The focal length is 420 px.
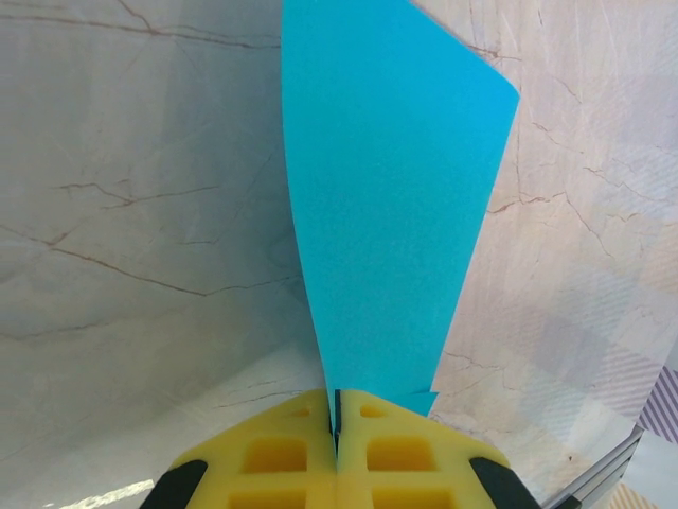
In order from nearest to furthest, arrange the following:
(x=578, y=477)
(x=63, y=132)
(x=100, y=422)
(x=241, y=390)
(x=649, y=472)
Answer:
1. (x=63, y=132)
2. (x=100, y=422)
3. (x=241, y=390)
4. (x=578, y=477)
5. (x=649, y=472)

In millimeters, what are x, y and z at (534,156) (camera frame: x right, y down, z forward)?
(74, -37, 153)

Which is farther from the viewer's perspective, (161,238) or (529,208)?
(529,208)

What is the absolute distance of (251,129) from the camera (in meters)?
0.085

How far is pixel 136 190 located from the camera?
0.247ft

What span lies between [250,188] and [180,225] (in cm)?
1.6

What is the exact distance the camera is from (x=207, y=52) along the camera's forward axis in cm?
7.5

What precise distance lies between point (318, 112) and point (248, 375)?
66 millimetres

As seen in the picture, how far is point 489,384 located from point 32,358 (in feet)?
0.604

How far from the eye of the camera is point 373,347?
128 mm

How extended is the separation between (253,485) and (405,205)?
81mm

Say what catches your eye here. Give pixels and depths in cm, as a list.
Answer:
- paper plane (387, 212): 11.3 cm

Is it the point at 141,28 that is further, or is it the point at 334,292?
the point at 334,292

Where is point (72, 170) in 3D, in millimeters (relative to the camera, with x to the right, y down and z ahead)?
(-43, -14, 68)

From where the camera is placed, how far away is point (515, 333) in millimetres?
196

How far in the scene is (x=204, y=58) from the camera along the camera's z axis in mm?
75

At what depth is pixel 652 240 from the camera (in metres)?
0.280

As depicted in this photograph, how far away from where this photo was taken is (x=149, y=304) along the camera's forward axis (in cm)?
8.4
